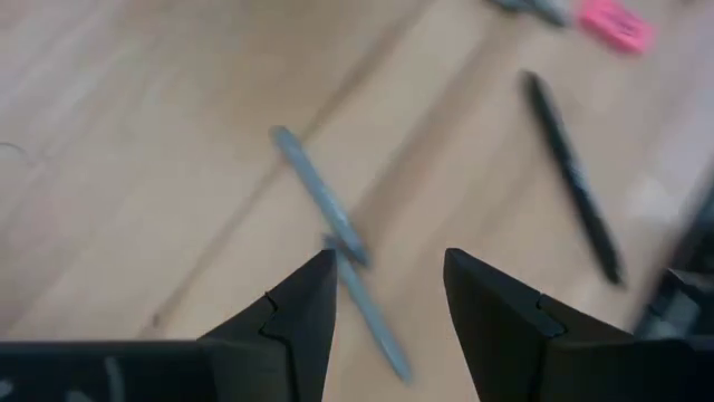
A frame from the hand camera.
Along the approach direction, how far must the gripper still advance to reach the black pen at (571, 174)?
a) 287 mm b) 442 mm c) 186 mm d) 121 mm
d

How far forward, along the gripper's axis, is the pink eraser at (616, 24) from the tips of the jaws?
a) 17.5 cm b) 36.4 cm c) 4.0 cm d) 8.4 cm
a

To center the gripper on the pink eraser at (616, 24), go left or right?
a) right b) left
a

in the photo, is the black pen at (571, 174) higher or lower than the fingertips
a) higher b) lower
a

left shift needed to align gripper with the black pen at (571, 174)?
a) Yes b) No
b

